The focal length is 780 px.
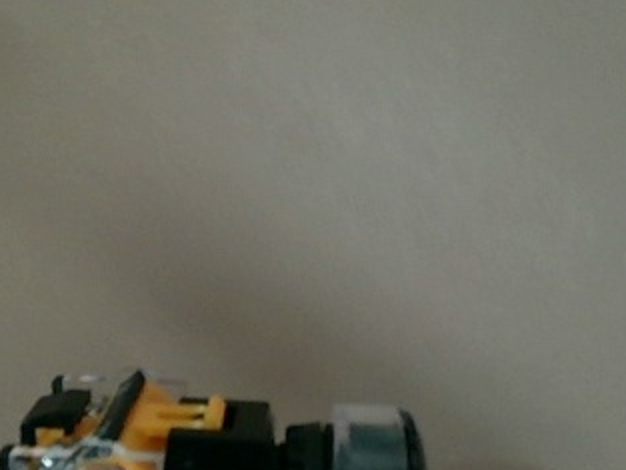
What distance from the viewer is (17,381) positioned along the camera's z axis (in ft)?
1.575

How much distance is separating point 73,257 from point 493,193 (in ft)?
0.849

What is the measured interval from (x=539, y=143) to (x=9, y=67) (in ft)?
1.072

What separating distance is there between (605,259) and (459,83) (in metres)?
0.135

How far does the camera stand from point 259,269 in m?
0.471

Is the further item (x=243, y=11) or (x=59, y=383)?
(x=243, y=11)

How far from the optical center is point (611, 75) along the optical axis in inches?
18.06

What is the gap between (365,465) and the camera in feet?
0.416

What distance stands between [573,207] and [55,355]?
1.076 feet

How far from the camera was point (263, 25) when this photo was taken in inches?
18.37

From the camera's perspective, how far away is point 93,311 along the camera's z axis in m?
0.477

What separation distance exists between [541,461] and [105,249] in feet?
0.964

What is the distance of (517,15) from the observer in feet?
1.508

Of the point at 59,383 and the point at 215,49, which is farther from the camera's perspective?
the point at 215,49

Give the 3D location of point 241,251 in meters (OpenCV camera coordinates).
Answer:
(-0.044, 0.010, 0.471)

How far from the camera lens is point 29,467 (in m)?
0.120

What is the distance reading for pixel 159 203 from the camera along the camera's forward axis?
47.3 cm

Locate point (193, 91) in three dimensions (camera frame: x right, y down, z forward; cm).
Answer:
(-7.3, -8.8, 47.0)

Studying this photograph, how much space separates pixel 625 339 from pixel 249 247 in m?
0.230

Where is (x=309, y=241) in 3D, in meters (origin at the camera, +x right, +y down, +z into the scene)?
(-0.003, 0.004, 0.470)
